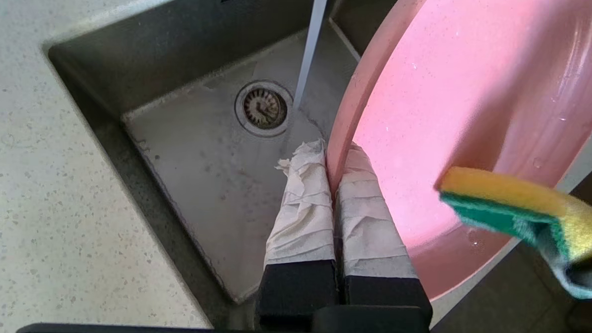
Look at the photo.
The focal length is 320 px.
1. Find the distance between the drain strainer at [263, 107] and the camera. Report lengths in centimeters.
60.7 cm.
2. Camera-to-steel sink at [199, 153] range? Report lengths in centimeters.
54.9 cm.
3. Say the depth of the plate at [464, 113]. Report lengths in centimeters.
16.5 cm.
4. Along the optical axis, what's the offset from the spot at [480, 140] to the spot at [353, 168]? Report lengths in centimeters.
-7.5 cm.
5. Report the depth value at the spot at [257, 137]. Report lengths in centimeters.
58.6 cm.
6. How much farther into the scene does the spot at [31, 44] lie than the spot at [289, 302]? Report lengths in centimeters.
26.7 cm.
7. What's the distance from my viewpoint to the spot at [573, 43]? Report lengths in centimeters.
17.1 cm.
